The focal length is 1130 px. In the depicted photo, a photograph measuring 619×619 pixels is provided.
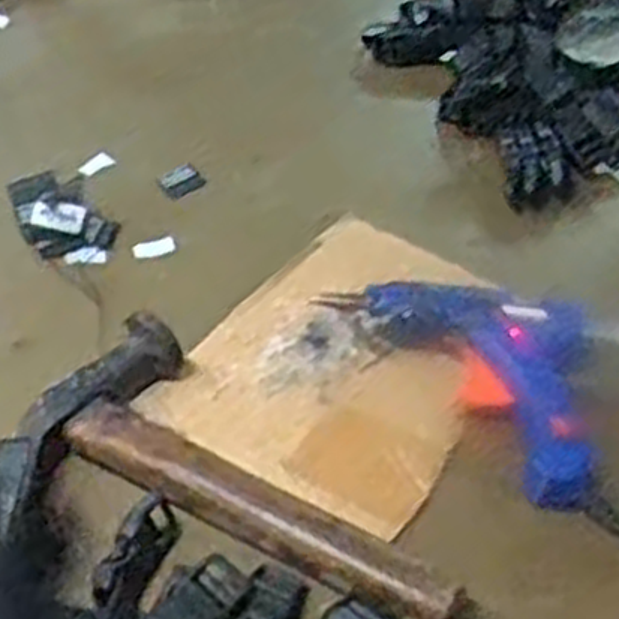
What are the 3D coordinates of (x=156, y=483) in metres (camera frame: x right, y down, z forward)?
(-0.061, 0.068, 0.460)

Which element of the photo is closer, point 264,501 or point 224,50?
point 264,501

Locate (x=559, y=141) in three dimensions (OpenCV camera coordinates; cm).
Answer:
(14.3, -9.6, 63.7)

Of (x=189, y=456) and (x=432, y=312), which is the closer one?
(x=189, y=456)

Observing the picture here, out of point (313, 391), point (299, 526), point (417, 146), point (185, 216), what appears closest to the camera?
point (299, 526)

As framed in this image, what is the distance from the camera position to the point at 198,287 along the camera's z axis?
560 mm

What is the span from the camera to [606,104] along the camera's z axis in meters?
0.666

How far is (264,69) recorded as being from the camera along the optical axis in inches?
28.31

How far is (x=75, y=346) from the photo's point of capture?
524 mm

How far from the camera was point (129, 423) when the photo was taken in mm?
475

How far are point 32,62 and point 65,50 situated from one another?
2.6cm

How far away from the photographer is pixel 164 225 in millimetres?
596

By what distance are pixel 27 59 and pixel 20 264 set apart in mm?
195

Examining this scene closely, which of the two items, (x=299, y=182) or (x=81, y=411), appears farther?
(x=299, y=182)

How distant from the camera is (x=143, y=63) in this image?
72.0 centimetres

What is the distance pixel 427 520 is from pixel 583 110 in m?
0.286

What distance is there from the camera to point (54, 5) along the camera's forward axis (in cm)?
75.2

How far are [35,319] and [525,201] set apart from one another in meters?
0.273

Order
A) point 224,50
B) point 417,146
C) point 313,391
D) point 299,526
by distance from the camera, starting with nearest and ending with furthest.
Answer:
point 299,526 → point 313,391 → point 417,146 → point 224,50

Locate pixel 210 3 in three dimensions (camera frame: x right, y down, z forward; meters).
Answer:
(-0.069, -0.214, 0.781)

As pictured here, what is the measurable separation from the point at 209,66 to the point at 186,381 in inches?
11.12

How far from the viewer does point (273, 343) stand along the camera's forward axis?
0.531 metres

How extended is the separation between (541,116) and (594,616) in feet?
0.971
